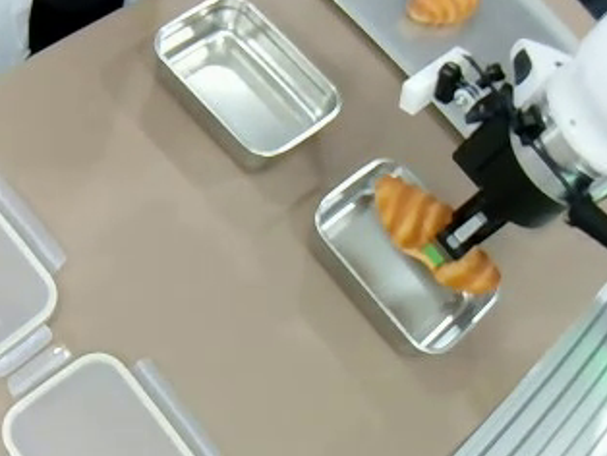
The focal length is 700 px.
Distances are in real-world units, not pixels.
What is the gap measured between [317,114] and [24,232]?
32.1 centimetres

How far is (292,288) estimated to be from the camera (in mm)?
683

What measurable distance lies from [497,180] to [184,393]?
33.3cm

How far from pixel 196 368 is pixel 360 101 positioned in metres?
0.369

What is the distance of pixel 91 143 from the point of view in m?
0.674

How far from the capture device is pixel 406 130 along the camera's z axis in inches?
32.07

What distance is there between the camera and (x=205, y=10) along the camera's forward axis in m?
0.716

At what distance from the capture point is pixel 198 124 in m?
0.716

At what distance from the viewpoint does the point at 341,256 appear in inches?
25.74

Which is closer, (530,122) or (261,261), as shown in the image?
(530,122)

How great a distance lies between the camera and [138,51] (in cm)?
73.7

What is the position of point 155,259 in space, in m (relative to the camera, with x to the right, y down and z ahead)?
(-0.139, 0.029, 0.651)

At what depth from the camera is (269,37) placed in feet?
2.375

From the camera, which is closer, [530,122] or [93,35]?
[530,122]

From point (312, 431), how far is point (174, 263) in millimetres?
205

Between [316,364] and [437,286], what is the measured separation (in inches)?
6.00

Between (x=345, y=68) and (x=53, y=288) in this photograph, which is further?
(x=345, y=68)

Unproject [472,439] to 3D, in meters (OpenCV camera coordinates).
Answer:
(0.193, 0.227, 0.740)

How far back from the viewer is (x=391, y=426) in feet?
2.197

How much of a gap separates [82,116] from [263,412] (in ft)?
1.132

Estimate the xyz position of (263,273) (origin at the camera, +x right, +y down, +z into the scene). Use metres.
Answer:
(-0.038, 0.044, 0.679)
